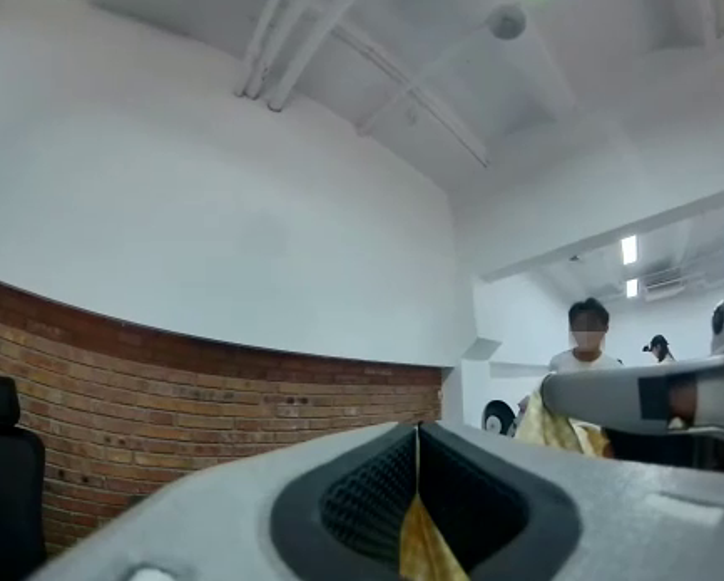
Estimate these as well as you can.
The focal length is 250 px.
the point at (545, 308) depth (from camera) ... 3.37 metres.
the point at (316, 240) depth (from camera) ... 1.40 metres.
the point at (642, 285) depth (from camera) ... 3.20 metres.
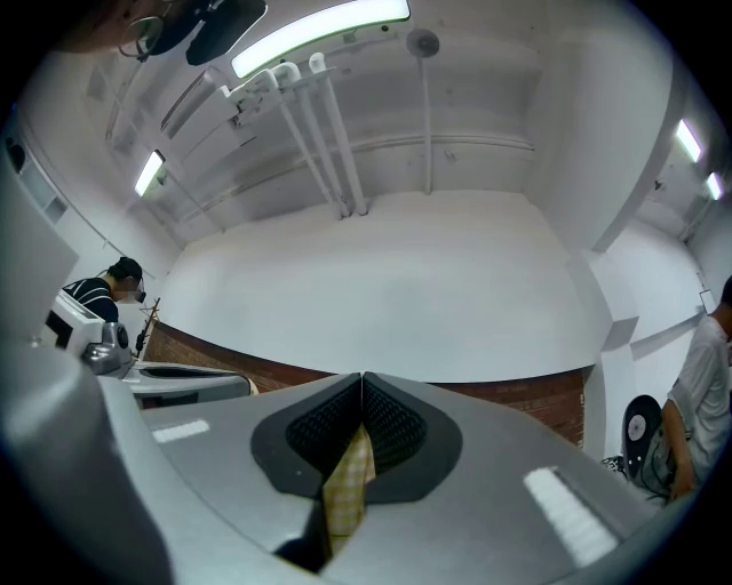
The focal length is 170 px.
the point at (348, 239) depth (from camera) ... 1.46 metres.
the point at (349, 235) depth (from camera) ... 1.48 metres.
the point at (277, 158) depth (from camera) ... 1.54 metres.
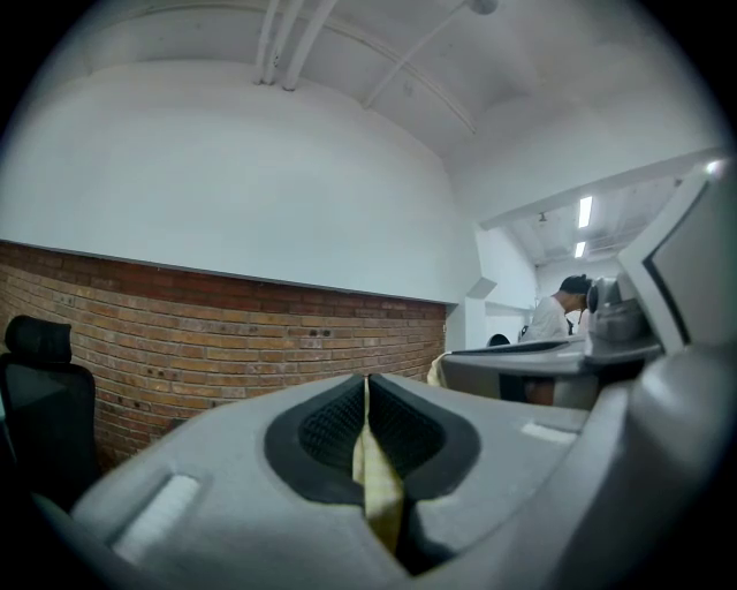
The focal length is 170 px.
the point at (222, 341) depth (from camera) ... 0.64 metres.
the point at (524, 269) depth (from camera) ... 3.23 metres.
the point at (473, 160) depth (from camera) ... 1.37 metres.
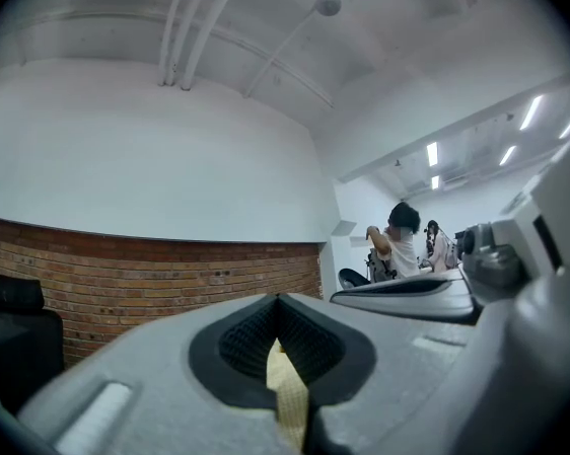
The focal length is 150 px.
the point at (276, 125) depth (from camera) ... 1.62 metres.
the point at (221, 202) depth (from camera) ... 1.05 metres.
the point at (373, 210) depth (from camera) ... 2.92 metres.
